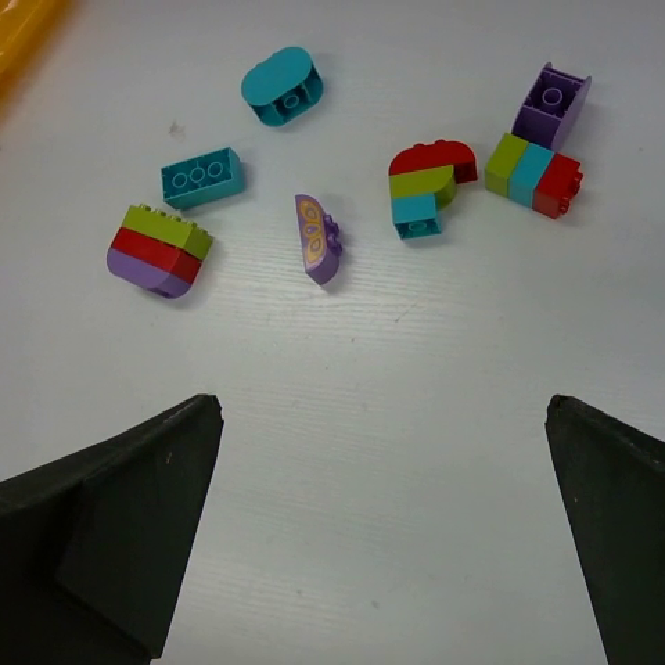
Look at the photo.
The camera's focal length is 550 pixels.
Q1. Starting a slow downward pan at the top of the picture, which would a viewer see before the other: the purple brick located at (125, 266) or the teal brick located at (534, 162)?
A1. The teal brick.

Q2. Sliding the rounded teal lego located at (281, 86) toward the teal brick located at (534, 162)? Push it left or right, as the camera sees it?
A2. Right.

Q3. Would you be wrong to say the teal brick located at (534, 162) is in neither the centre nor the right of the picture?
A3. Yes.

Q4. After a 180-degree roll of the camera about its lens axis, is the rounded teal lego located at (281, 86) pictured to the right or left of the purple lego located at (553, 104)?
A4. Right.

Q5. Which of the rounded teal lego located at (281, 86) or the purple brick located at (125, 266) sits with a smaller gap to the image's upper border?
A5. The rounded teal lego.

